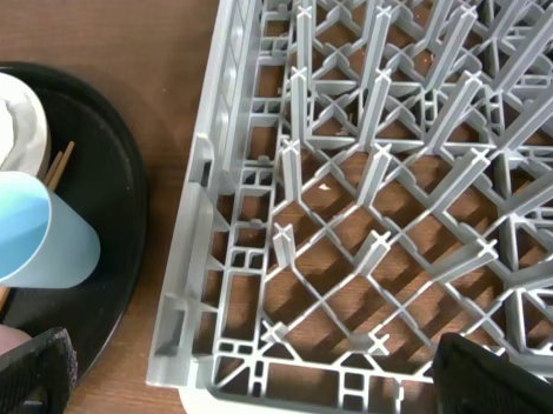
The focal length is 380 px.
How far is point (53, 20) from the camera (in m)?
0.428
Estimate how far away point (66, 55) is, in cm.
40.7
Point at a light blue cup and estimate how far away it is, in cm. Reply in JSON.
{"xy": [18, 240], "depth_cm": 29.1}
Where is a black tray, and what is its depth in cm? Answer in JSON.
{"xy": [102, 188], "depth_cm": 34.0}
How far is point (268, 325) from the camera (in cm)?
27.6
